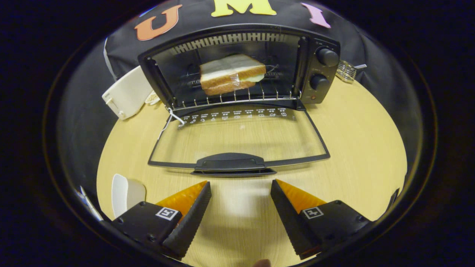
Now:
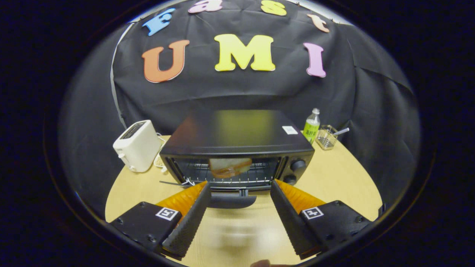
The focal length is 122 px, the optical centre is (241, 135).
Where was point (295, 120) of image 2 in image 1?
hidden
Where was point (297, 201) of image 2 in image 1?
on the gripper
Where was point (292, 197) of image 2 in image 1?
on the gripper
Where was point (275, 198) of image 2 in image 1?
on the gripper
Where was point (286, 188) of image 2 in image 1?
on the gripper
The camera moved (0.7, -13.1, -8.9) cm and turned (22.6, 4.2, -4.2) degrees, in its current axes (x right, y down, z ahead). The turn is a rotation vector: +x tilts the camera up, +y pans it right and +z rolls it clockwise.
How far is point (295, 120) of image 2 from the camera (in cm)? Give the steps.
In image 1: hidden, so can't triangulate
Estimated depth ≈ 77.3 cm
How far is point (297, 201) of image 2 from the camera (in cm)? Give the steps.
In image 1: it moves with the camera, so can't triangulate
Estimated depth ≈ 9.0 cm
